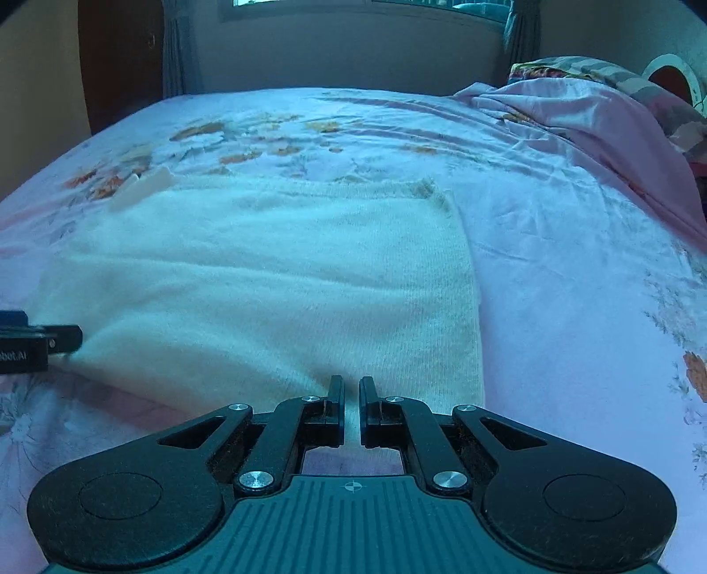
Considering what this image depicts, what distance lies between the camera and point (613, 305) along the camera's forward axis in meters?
0.23

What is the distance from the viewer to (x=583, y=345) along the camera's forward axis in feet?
0.64

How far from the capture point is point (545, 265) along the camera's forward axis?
0.845ft

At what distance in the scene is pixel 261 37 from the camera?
4.335ft

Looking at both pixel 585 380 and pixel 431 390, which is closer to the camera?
pixel 431 390

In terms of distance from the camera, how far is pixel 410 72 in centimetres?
140.3

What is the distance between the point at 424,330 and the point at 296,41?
6.132 feet

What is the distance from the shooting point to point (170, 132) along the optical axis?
0.58 m

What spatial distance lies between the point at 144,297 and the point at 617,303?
1.266 ft

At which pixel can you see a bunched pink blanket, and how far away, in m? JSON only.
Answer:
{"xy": [595, 128], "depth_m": 0.464}

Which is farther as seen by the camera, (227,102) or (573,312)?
(227,102)

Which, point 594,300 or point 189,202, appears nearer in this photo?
point 594,300

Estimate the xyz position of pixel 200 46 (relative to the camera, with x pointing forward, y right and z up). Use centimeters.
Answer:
(133.0, -89.7, 151.7)

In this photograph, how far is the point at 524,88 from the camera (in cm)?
65.4

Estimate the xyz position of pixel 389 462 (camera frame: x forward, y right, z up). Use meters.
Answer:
(0.128, 0.015, -0.066)

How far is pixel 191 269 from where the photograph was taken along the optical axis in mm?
219

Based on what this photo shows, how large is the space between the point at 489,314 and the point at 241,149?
413 mm

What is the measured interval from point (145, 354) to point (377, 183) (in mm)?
282
